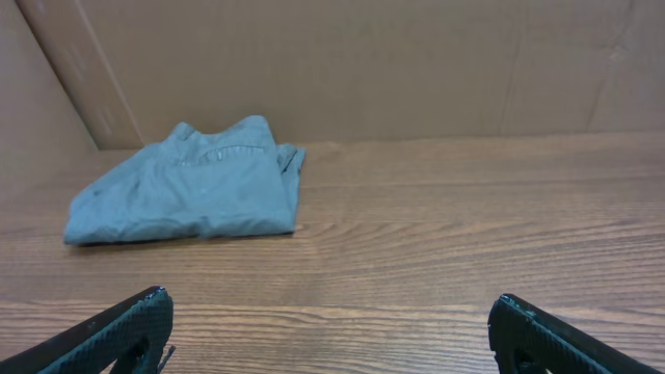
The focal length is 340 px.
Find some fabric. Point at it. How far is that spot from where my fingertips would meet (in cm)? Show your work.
Where the fingertips would meet: pixel (329, 307), depth ~ 9.5 cm
Fabric: pixel (206, 185), depth ~ 43.9 cm
Forward = object depth - fingertip depth = 43.9 - 9.5 = 34.4 cm
Right of the fingertips ~ -16.5 cm
Down from the fingertips ~ -3.7 cm
Distance = sqrt(forward**2 + right**2 + down**2) = sqrt(34.4**2 + (-16.5)**2 + (-3.7)**2) = 38.3 cm
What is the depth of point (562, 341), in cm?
6.7
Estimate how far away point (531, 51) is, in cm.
50.9
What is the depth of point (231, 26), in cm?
51.6
